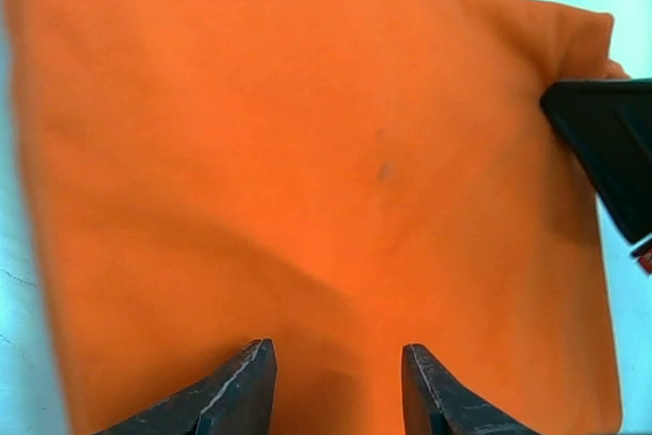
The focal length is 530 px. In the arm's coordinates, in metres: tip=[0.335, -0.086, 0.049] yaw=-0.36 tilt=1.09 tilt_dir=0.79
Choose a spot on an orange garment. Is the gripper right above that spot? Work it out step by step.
Orange garment: at (309, 158)
Where the gripper would land: (291, 350)
Offset right in the image ≈ 0.005 m
Offset up in the image ≈ 0.063 m
Image right, in the arm's axes = (cos(yaw), sin(yaw)) = (cos(-0.36), sin(-0.36)) = (0.936, -0.352)
Image up, in the arm's axes = (-sin(yaw), cos(yaw)) = (0.352, 0.936)
Move = offset right * image right + offset up * image up = 0.005 * (0.936, -0.352) + 0.063 * (0.352, 0.936) = (0.027, 0.057) m
New position = tip + move = (0.335, -0.086) + (0.027, 0.057) = (0.362, -0.029) m
Length of the move = sqrt(0.027^2 + 0.057^2) = 0.063 m
Lined up (within 0.02 m)? 0.063 >= 0.02, so no
